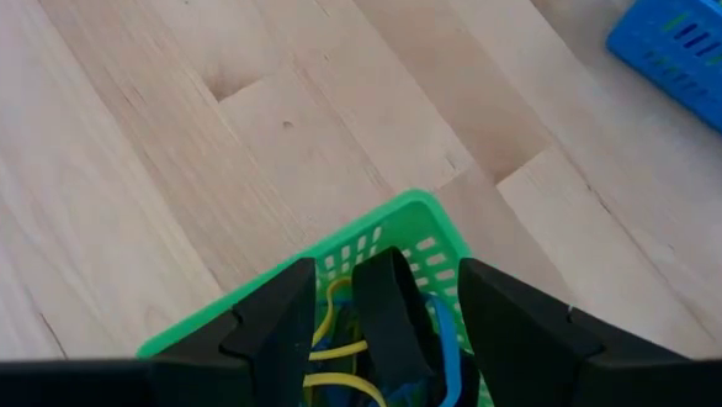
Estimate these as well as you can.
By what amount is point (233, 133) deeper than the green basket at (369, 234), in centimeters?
Depth difference is 5.1 centimeters.

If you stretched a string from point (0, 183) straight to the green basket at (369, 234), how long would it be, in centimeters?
Straight line: 17.1 centimeters.

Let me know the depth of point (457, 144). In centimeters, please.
The depth is 21.2 centimeters.

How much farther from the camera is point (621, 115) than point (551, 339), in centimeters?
Point (621, 115) is 16.4 centimeters farther back.

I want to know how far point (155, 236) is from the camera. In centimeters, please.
Somewhere near 18.2 centimeters.

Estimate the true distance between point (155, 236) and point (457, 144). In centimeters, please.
They're about 15.6 centimeters apart.

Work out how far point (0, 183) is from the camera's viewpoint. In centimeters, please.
It's roughly 17.8 centimeters from the lens.

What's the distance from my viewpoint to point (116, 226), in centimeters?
Somewhere near 18.0 centimeters.

